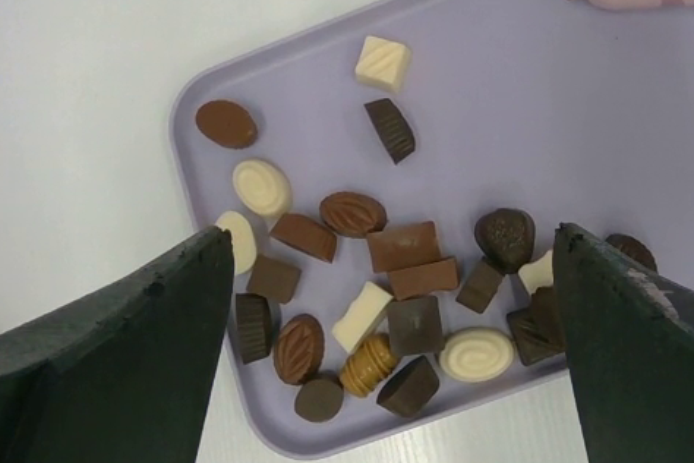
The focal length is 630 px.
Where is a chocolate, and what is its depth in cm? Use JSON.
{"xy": [387, 119], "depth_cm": 34.7}
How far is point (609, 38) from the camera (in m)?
0.348
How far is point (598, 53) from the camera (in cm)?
34.7
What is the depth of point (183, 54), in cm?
38.4
